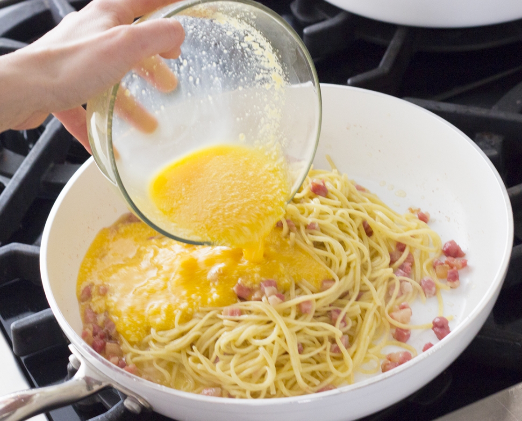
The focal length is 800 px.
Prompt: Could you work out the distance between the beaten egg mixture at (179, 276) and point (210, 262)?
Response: About 0.021 meters

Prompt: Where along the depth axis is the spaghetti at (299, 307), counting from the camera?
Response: About 0.495 meters

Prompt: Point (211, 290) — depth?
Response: About 0.483 meters

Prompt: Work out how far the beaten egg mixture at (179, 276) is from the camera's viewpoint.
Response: About 0.486 meters

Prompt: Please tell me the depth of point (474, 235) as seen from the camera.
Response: About 0.508 meters

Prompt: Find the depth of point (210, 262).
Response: About 0.493 meters

